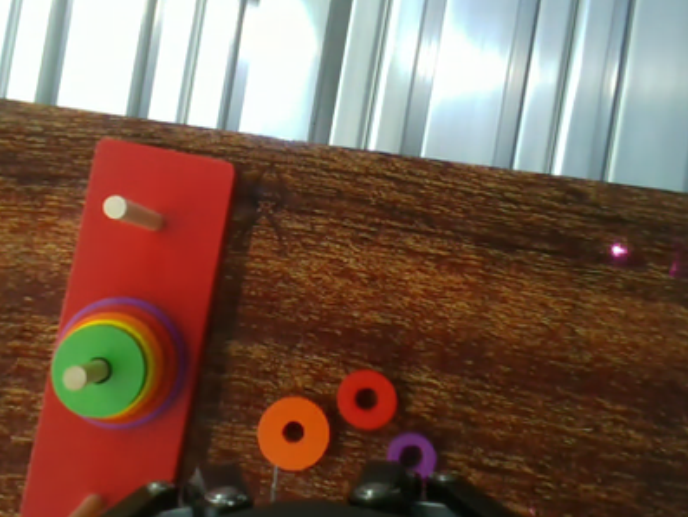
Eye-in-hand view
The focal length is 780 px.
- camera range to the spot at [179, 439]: 32.2cm.
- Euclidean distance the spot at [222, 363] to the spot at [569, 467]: 15.2cm.
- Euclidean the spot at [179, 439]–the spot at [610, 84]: 23.7cm.
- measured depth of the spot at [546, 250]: 33.5cm.
